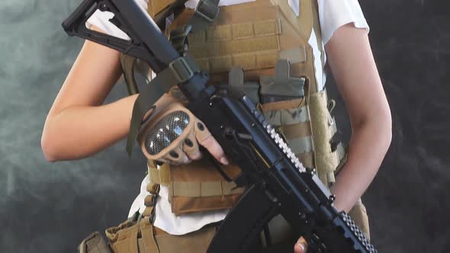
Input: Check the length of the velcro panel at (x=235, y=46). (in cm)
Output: The longest side of the velcro panel at (x=235, y=46) is approximately 15.1 cm.
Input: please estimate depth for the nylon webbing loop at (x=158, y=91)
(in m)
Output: The depth of the nylon webbing loop at (x=158, y=91) is 1.818 m.
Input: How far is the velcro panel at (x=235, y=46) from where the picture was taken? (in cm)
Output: The velcro panel at (x=235, y=46) appears at a camera distance of 190.7 cm.
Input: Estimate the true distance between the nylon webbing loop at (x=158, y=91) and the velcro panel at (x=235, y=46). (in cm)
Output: distance from the nylon webbing loop at (x=158, y=91) to the velcro panel at (x=235, y=46) is roughly 17.3 cm
